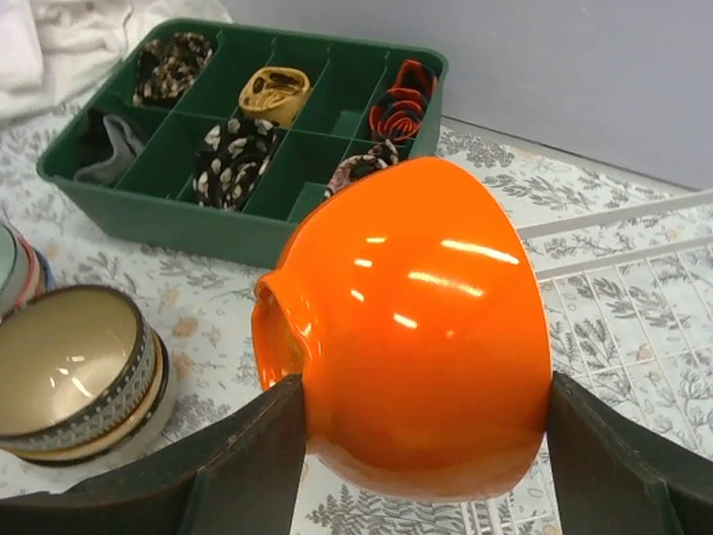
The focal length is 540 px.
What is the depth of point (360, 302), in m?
0.130
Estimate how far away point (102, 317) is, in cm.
36.0
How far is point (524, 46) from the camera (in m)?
0.496
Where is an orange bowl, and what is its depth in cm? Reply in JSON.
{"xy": [398, 299], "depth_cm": 12.8}
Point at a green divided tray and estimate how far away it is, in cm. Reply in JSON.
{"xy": [151, 209], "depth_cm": 42.5}
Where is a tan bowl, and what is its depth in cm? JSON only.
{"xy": [78, 349], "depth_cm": 36.8}
